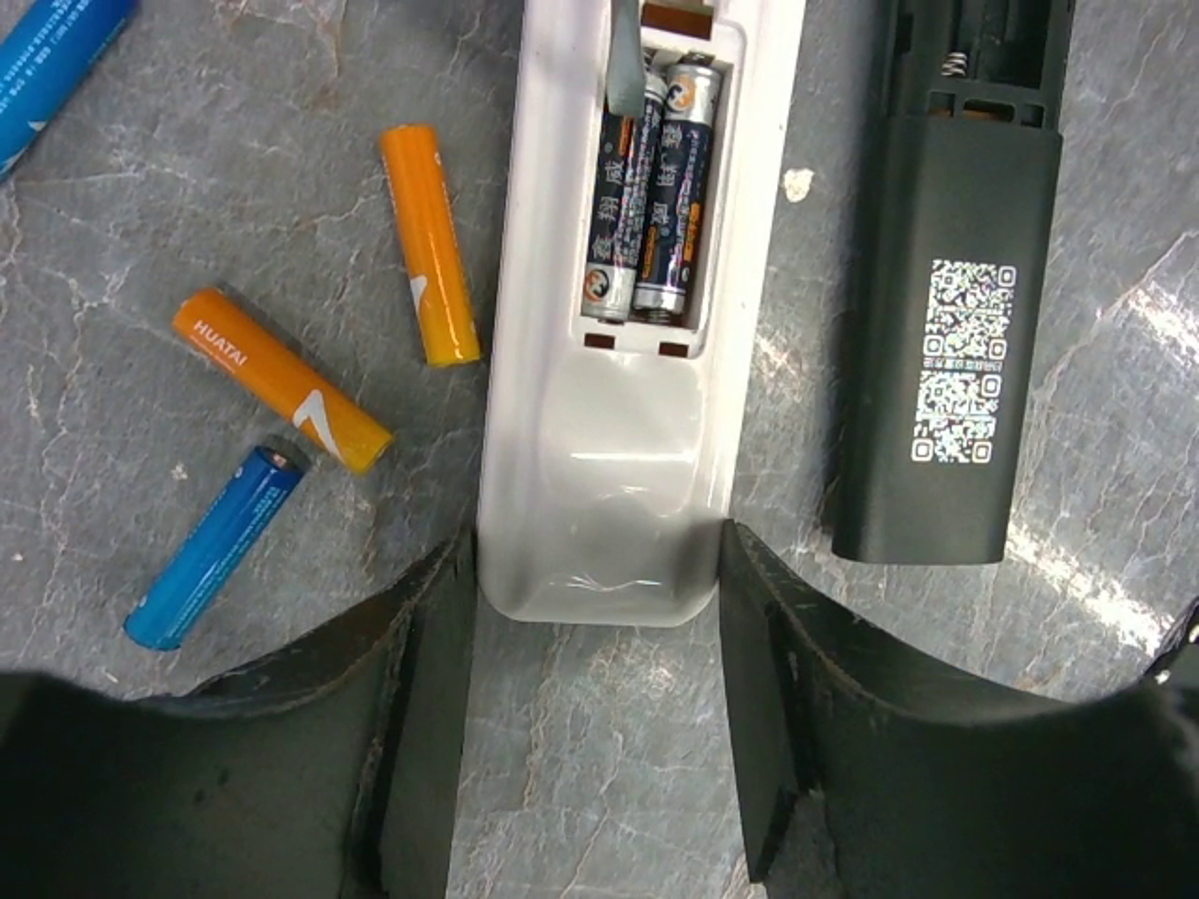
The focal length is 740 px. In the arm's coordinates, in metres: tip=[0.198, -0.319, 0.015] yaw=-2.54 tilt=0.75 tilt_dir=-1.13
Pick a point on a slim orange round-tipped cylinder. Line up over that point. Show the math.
Slim orange round-tipped cylinder: pixel (409, 145)
Going straight down, the gripper lands at: (599, 547)
Offset right in the picture ≈ -0.035 m
Offset up in the picture ≈ 0.076 m
Picture right, in the arm's axes = (cos(yaw), sin(yaw)) = (cos(-2.54), sin(-2.54)) = (-0.824, -0.566)
Picture up, in the arm's axes = (-sin(yaw), cos(yaw)) = (0.566, -0.824)
Move = offset right × picture right + offset up × picture up = -0.035 × (-0.824, -0.566) + 0.076 × (0.566, -0.824) = (0.072, -0.043) m
New position = tip + move = (0.198, -0.319) + (0.072, -0.043) = (0.270, -0.362) m
Distance to move = √(0.072² + (-0.043)²) = 0.084 m
Lined up to begin with (within 0.02 m)? 0.084 ≥ 0.02, so no
